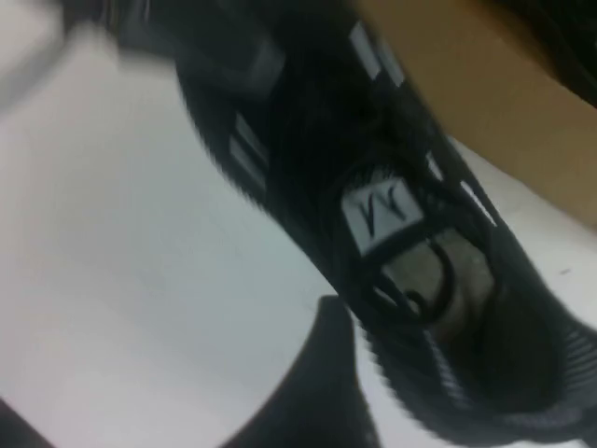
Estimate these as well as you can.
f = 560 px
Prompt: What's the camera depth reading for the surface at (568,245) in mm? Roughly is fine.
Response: 426 mm.

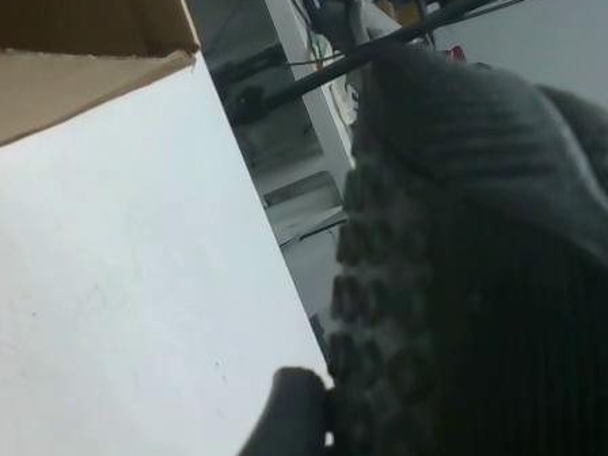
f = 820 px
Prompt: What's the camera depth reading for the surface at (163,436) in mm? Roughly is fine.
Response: 467 mm.

